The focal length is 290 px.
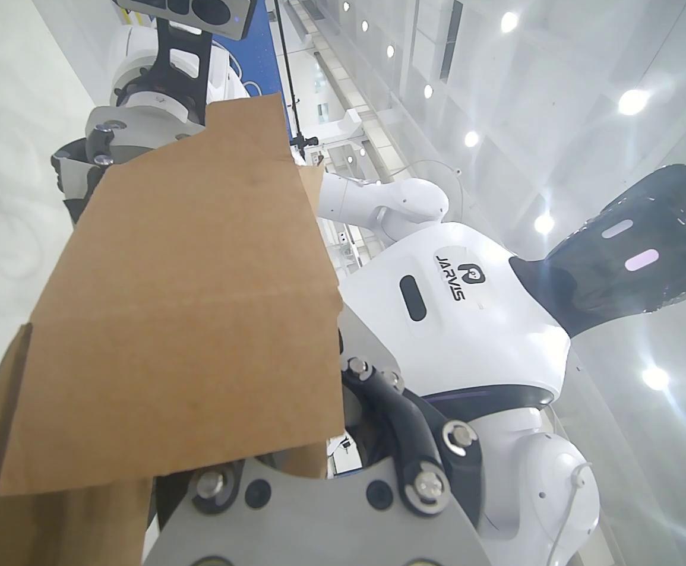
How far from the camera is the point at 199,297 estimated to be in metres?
0.064

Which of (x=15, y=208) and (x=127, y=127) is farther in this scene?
(x=15, y=208)

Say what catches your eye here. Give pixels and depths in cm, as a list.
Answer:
- broad cardboard panel [185,309]: 6.2 cm

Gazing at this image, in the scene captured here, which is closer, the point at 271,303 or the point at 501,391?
the point at 271,303

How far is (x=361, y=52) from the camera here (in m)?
6.628

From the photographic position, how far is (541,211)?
4294 mm

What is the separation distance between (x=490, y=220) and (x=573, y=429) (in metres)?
3.628

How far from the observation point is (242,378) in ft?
0.199

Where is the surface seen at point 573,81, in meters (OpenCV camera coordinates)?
(2.907, -2.544, 3.585)

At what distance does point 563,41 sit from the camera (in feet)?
11.533

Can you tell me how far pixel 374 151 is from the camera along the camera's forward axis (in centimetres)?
662.3

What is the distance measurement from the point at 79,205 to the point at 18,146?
1.052 feet

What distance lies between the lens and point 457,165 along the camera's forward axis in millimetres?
5464

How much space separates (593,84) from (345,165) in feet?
14.328

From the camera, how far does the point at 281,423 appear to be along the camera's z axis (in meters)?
0.060

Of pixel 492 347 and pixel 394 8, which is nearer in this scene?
pixel 492 347

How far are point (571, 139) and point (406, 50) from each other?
11.613 feet

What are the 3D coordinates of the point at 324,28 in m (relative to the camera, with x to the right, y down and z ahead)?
(-0.438, -6.256, 6.901)
